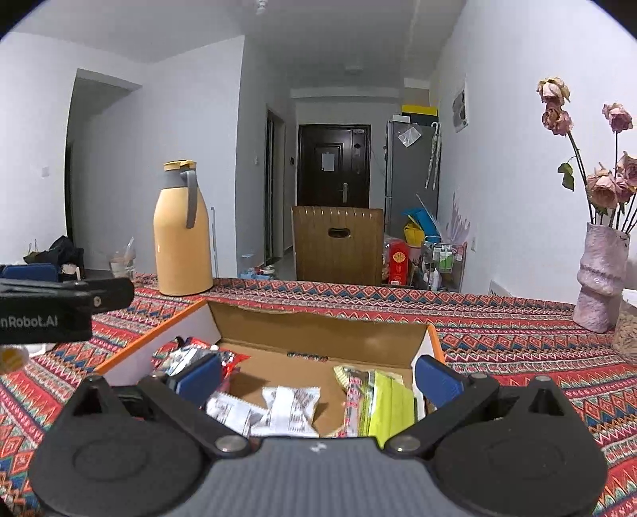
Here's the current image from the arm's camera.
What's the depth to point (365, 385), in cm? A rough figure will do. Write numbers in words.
Thirty-one centimetres.
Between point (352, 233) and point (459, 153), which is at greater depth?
Point (459, 153).
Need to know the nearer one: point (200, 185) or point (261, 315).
Point (261, 315).
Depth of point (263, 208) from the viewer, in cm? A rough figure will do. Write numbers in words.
Three hundred forty-nine centimetres.
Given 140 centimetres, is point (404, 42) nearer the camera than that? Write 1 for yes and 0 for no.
0
